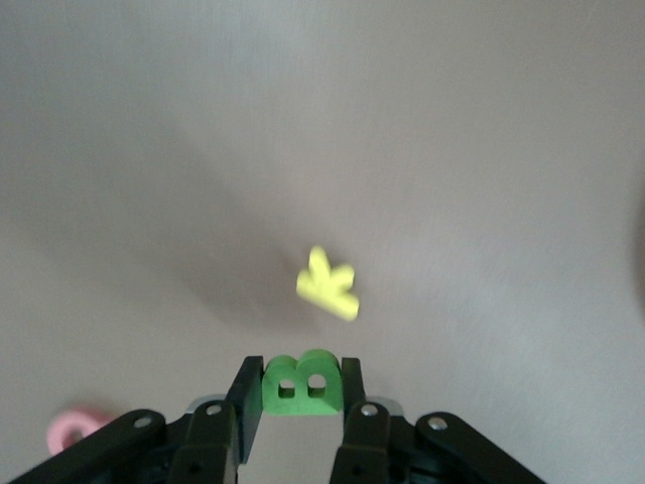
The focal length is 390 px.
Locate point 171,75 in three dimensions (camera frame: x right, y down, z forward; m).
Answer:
(-0.073, -0.082, 0.185)

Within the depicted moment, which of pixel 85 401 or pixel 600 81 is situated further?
pixel 85 401

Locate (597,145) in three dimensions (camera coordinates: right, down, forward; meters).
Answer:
(0.131, -0.049, 0.187)

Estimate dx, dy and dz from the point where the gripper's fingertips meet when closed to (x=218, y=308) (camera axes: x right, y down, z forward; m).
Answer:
(-0.045, -0.030, 0.038)

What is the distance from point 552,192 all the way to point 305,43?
139 millimetres

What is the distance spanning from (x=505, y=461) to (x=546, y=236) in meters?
0.134

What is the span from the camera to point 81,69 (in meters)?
0.185

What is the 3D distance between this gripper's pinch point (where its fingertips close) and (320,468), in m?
0.080

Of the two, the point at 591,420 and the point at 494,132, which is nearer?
the point at 494,132

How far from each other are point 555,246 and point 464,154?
6.6cm

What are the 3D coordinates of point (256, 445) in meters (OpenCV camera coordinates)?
(-0.038, 0.109, 0.214)

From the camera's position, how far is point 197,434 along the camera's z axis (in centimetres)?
10.3

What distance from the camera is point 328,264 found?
0.191 m

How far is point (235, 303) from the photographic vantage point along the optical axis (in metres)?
0.202

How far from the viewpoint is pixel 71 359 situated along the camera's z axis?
0.682 feet

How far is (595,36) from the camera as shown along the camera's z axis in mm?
180

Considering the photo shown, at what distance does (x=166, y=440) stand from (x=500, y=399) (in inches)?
6.76

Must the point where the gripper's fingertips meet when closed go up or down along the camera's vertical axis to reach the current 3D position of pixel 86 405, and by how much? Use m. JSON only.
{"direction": "down", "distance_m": 0.025}

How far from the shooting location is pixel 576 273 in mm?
197

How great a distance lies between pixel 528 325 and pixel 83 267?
0.233m

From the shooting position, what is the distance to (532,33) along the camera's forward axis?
0.180 m

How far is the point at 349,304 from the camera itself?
19.1 centimetres

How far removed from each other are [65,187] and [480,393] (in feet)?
0.786

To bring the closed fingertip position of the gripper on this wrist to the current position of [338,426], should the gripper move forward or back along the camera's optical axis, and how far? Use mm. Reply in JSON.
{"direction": "forward", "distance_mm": 47}

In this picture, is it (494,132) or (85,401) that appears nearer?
(494,132)
